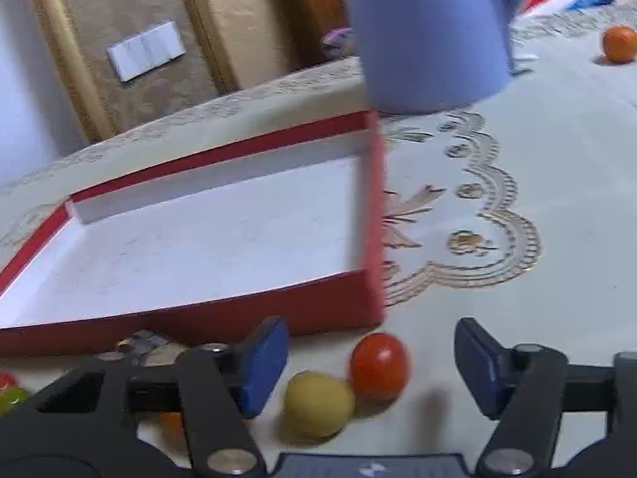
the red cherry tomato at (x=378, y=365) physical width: 24 mm
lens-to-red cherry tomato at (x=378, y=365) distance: 174 mm
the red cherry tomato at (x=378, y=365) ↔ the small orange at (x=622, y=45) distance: 414 mm
